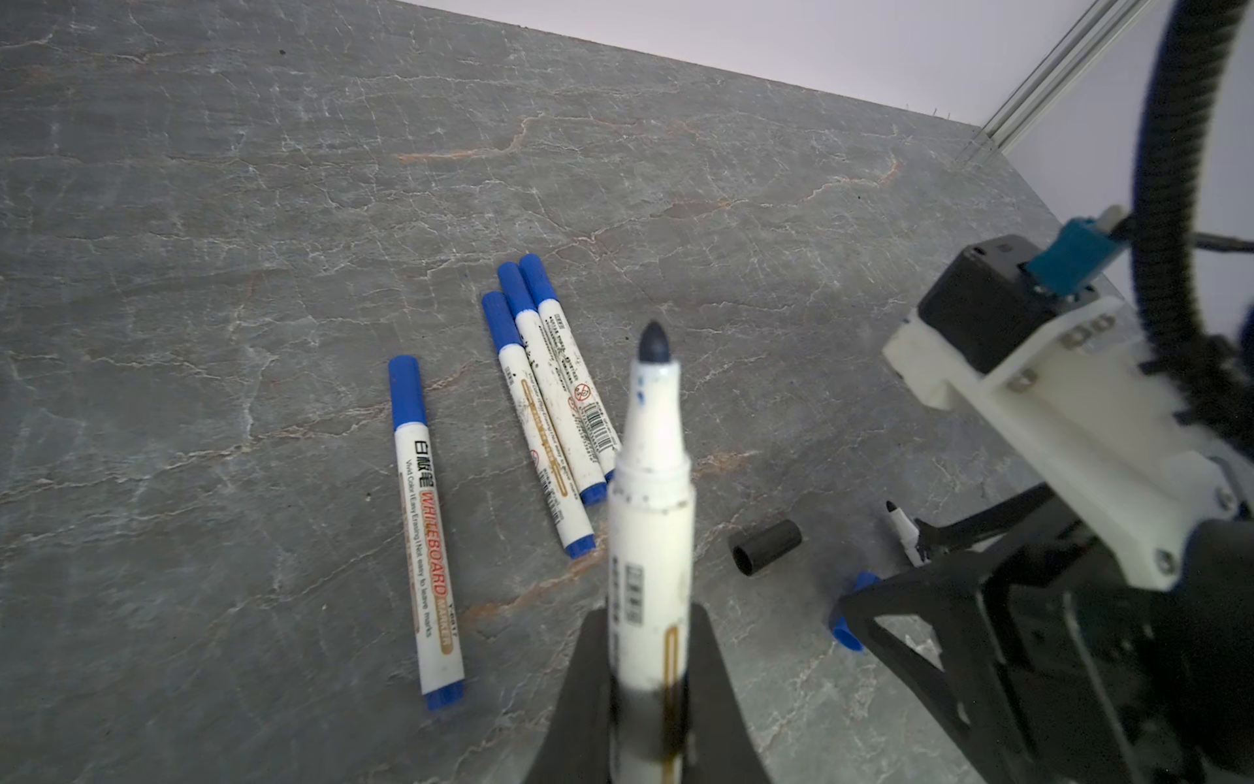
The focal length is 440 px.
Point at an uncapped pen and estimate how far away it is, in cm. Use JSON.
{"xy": [652, 517], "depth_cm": 6.0}
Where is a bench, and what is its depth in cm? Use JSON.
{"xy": [203, 203], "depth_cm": 23.3}
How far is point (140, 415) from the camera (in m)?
0.180
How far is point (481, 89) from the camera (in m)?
0.343
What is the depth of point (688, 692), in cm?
6.4
